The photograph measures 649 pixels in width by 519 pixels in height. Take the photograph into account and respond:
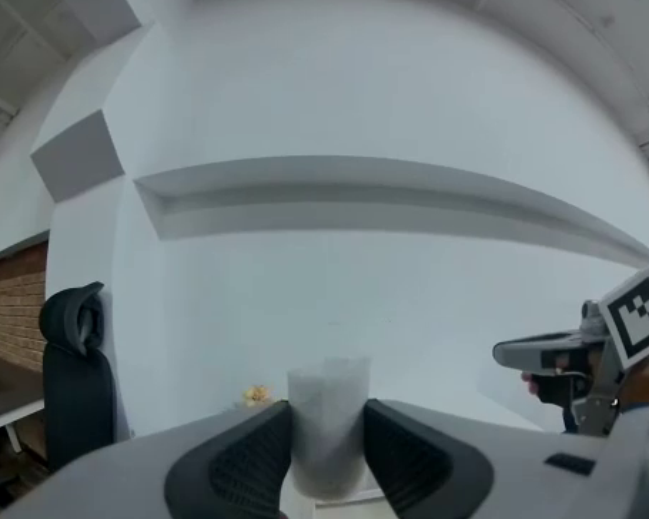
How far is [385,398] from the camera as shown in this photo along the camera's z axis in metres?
0.573

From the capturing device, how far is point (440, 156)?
0.552 m

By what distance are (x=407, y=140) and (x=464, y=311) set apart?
562 millimetres

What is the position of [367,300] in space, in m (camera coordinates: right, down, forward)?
(0.128, 0.119, 0.626)

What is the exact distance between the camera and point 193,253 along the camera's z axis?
61.4 centimetres

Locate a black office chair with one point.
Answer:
(74, 361)

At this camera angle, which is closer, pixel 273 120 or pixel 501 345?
pixel 501 345

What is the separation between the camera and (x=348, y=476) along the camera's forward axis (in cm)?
7.8

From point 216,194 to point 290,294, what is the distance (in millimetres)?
402

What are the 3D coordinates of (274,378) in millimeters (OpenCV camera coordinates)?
(-149, 350, 563)

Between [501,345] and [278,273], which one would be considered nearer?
[501,345]

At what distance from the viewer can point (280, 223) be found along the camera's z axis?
2.128 feet

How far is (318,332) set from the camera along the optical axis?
23.54 inches

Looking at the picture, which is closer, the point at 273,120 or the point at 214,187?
the point at 273,120

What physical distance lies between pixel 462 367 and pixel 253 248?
798mm

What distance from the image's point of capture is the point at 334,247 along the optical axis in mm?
647

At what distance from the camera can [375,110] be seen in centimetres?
56.5

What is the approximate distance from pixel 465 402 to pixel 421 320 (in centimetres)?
32.6
